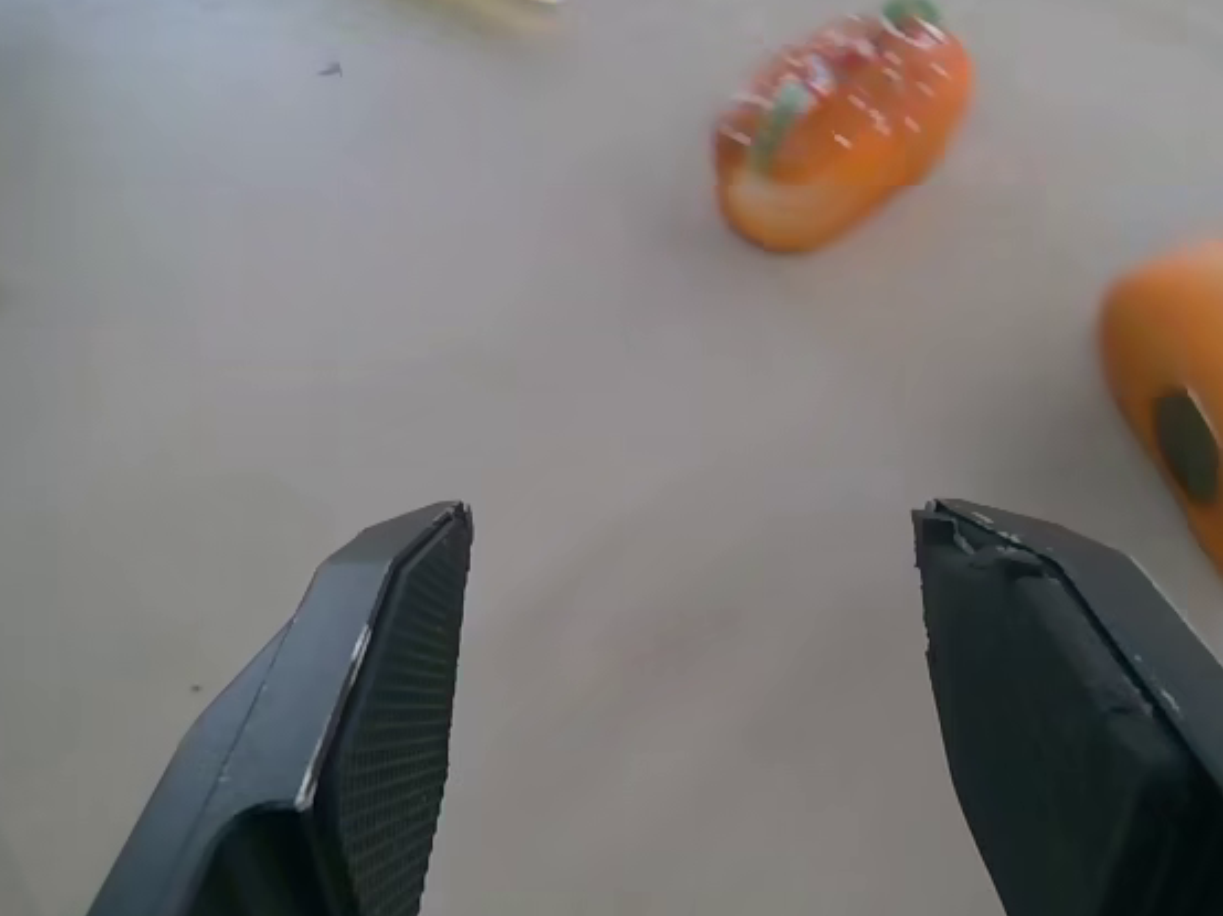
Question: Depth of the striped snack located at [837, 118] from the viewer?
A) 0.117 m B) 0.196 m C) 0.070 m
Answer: B) 0.196 m

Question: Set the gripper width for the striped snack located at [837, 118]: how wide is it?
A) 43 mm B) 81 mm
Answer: A) 43 mm

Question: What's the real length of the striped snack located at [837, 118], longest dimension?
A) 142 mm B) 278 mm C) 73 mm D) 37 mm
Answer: C) 73 mm

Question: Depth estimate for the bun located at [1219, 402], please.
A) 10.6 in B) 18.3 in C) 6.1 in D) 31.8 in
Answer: C) 6.1 in

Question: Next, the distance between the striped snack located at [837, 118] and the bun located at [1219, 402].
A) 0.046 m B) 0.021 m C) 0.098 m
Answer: C) 0.098 m

